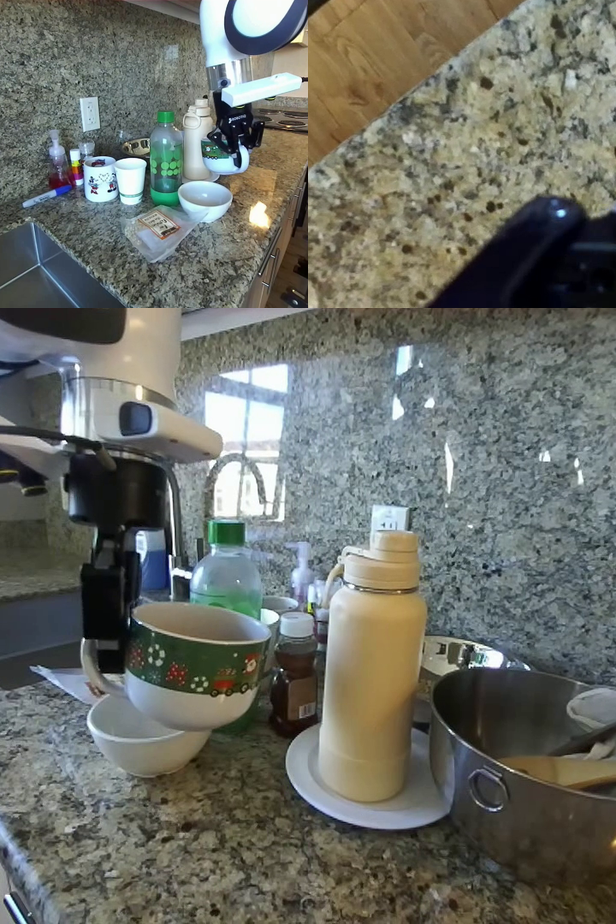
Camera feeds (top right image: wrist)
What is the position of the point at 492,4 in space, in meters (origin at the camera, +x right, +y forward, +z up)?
(0.061, 1.219, 0.307)

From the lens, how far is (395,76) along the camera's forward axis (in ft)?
4.48

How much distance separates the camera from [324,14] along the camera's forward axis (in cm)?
139.6

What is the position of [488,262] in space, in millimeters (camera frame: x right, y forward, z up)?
(5, 111, -20)

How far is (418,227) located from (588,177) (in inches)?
4.45

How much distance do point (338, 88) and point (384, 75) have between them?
0.397ft

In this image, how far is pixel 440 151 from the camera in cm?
35.8

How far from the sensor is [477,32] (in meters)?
1.24

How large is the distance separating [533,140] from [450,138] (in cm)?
5.0

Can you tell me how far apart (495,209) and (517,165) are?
3.2 cm

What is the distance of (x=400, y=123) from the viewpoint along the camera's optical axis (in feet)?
1.19

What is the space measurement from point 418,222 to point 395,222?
15 mm

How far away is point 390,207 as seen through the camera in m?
0.38

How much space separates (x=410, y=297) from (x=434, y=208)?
2.63 inches

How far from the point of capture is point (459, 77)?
340 millimetres

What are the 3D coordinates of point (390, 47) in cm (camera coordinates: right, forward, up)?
(-14.9, 135.0, 23.3)

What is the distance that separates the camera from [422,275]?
1.284 ft

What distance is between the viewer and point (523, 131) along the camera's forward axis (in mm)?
333
